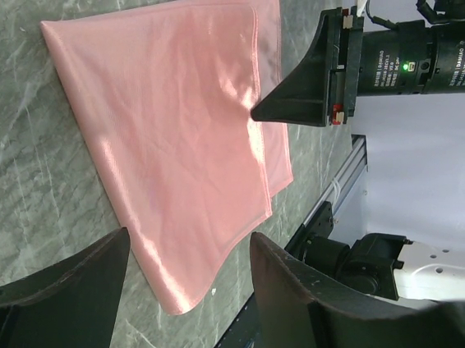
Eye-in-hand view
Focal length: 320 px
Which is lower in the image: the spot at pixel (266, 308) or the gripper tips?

the spot at pixel (266, 308)

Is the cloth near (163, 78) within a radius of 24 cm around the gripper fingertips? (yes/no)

yes

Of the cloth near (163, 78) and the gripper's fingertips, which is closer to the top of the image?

the cloth near (163, 78)

